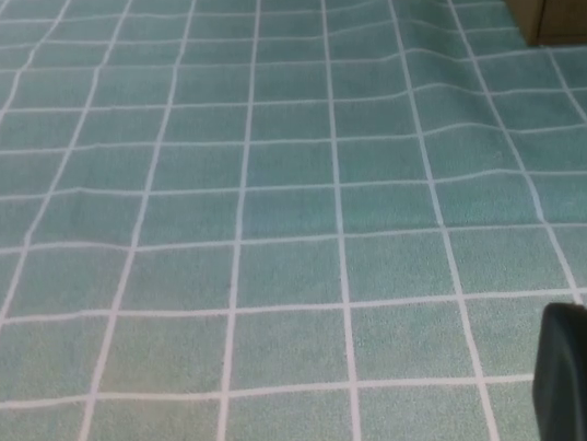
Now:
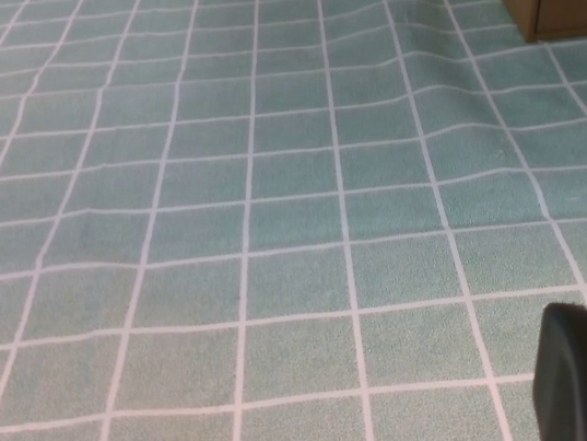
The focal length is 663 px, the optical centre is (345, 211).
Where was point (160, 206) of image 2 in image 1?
[153, 189]
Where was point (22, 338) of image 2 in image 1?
[7, 315]
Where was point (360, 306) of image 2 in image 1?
[351, 300]
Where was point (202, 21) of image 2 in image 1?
[203, 6]
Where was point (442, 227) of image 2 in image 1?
[437, 224]
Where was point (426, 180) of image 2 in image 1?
[423, 177]
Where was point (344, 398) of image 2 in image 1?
[333, 391]
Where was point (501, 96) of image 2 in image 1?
[501, 98]
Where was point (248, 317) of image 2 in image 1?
[238, 305]
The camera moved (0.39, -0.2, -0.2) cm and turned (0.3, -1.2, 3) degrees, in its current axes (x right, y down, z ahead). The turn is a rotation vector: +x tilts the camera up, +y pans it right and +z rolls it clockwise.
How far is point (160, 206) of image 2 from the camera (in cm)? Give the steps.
Match in image 1: (153, 189)
Lens distortion: small
Corrected for the turn = (153, 189) rotated by (-0.3, 1.2, -3) degrees = (167, 202)
Shift in x = 167 - 160 = 7 px, too small to triangulate
Estimated depth: about 31.8 cm
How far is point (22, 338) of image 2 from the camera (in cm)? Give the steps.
Match in image 1: (7, 315)
Lens distortion: small
Corrected for the turn = (7, 315) rotated by (-0.3, 1.2, -3) degrees = (30, 335)
Shift in x = 30 - 22 = 8 px, too small to triangulate
Estimated depth: about 26.2 cm
